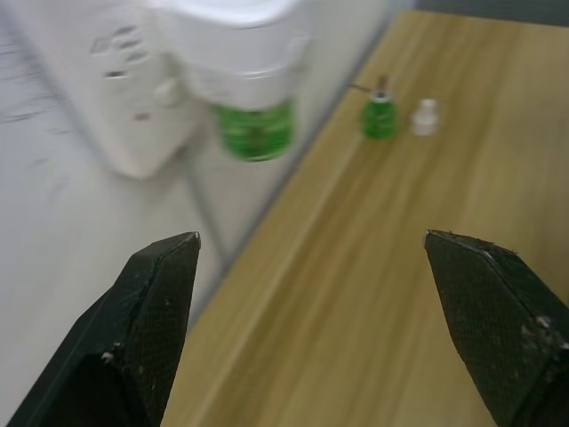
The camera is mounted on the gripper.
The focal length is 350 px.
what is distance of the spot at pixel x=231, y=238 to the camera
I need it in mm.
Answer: 367 mm.
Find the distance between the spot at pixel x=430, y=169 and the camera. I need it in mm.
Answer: 401 mm.
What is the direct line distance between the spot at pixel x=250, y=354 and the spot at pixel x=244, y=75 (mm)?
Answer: 257 mm.
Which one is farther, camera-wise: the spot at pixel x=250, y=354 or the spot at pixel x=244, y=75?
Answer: The spot at pixel x=250, y=354.
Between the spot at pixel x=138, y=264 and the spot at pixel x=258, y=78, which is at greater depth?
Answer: The spot at pixel x=258, y=78.
